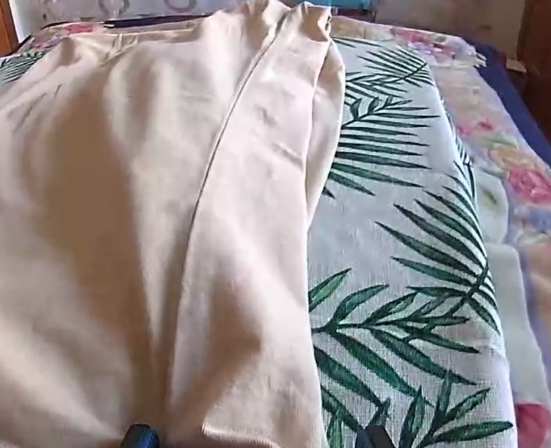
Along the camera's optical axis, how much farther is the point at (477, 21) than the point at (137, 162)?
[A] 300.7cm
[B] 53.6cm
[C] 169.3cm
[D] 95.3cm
C

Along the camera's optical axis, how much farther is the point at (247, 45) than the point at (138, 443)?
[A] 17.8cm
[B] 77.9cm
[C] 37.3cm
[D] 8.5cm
A

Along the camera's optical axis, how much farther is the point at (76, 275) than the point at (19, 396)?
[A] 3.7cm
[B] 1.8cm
A

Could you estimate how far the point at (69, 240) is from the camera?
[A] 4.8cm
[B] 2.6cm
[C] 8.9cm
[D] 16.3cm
D

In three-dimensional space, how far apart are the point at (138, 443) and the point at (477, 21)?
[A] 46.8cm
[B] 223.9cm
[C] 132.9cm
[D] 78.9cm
B

